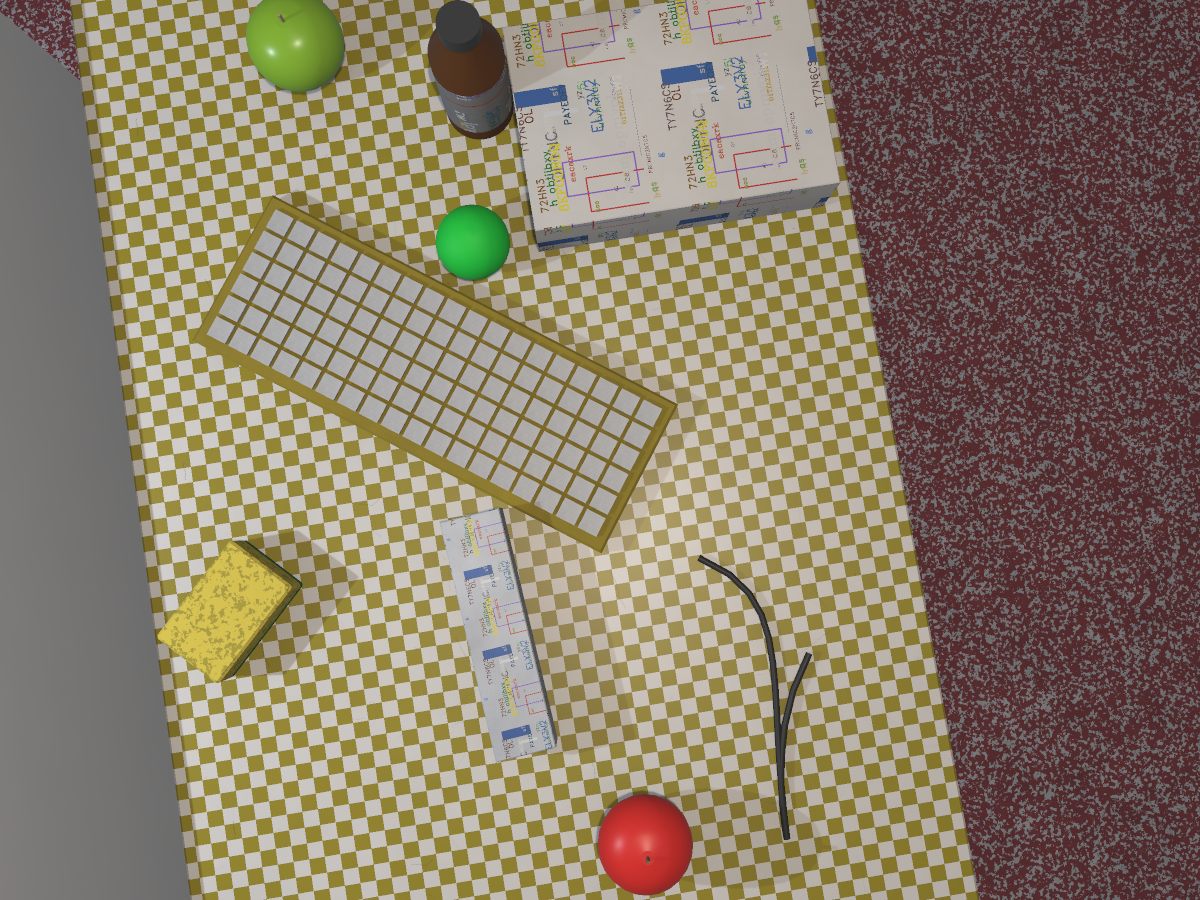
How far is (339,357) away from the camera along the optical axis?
80.4 cm

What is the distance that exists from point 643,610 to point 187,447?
14.91 inches

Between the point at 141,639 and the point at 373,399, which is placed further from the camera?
the point at 141,639

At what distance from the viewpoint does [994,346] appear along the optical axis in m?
1.73

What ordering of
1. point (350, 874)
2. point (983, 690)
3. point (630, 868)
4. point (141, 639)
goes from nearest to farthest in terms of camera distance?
1. point (630, 868)
2. point (350, 874)
3. point (141, 639)
4. point (983, 690)

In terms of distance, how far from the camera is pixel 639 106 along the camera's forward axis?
30.47 inches

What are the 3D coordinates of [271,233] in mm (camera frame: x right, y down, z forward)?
(-257, -169, 813)

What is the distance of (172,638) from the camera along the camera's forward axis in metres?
0.77

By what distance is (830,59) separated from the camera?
1.76 m

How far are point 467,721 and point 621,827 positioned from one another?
0.474 ft

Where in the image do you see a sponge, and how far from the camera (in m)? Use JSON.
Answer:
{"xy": [229, 610], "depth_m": 0.774}

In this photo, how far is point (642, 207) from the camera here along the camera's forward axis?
769mm

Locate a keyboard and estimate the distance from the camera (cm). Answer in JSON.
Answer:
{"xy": [436, 373], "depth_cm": 80.7}

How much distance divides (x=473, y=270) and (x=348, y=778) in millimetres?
400

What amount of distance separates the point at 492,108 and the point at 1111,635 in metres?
1.42

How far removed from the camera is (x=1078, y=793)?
168.7cm

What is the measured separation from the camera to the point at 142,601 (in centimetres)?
111.6

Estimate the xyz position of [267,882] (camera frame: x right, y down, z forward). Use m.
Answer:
(-0.254, 0.330, 0.793)

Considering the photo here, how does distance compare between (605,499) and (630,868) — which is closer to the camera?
(630,868)
